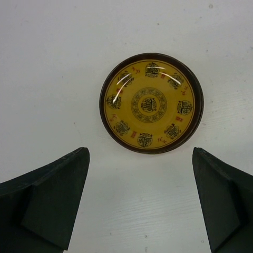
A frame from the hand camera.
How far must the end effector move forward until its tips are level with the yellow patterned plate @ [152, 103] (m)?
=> 0.144 m.
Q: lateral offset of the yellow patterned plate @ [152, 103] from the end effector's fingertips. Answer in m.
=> Right by 0.012 m.
